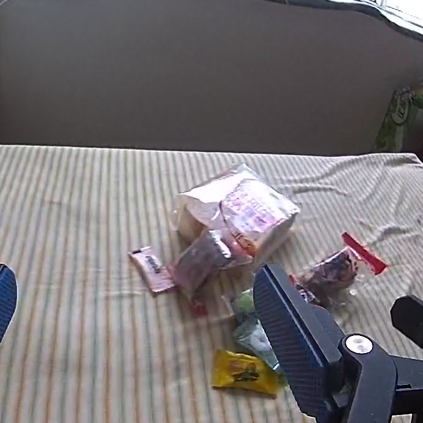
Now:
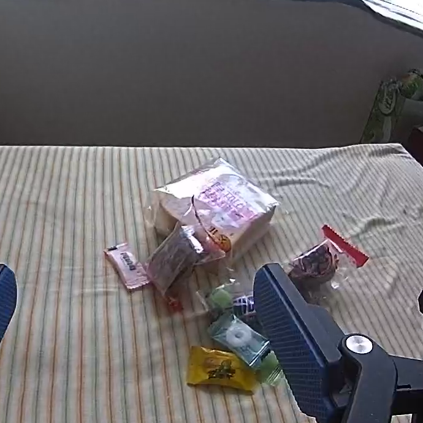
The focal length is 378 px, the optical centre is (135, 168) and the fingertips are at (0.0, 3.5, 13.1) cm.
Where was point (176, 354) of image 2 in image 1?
[201, 357]
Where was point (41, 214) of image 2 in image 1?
[65, 215]
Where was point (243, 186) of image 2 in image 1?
[265, 191]
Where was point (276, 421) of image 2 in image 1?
out of view
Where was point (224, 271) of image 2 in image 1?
[246, 276]
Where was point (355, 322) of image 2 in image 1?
[373, 328]
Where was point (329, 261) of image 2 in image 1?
[349, 268]
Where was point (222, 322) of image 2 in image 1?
[246, 326]
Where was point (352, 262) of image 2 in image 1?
[371, 269]
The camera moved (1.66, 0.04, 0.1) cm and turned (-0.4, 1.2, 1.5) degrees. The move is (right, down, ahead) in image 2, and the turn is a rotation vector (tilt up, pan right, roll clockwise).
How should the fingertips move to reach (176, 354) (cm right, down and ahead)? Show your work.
In image 1: (201, 357)
Lens distortion: too large to triangulate
Depth by eye ≈ 23.9 cm
Right of the camera ≈ 2.8 cm
Down from the camera ≈ 12.9 cm
Offset = (right, down, depth) − fingertips = (2.8, 12.9, 23.9) − (0.0, 3.5, 13.1) = (2.8, 9.4, 10.8) cm
Between the fingers? no
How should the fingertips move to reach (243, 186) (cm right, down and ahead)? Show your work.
In image 1: (265, 191)
Lens distortion: too large to triangulate
Depth by eye ≈ 35.5 cm
Right of the camera ≈ 10.4 cm
Down from the camera ≈ 1.7 cm
Offset = (right, down, depth) − fingertips = (10.4, 1.7, 35.5) − (0.0, 3.5, 13.1) = (10.4, -1.8, 22.4) cm
Between the fingers? no
